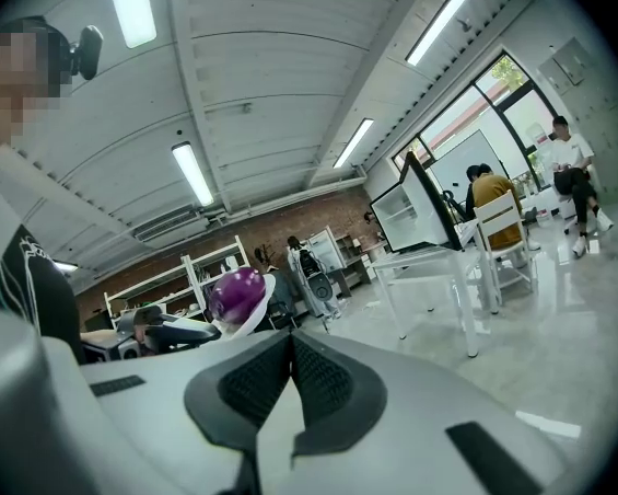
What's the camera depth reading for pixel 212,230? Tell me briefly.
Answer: It's about 3.34 m away.
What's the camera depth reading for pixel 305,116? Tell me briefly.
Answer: It's about 2.12 m away.
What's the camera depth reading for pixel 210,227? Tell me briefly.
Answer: It's about 3.25 m away.
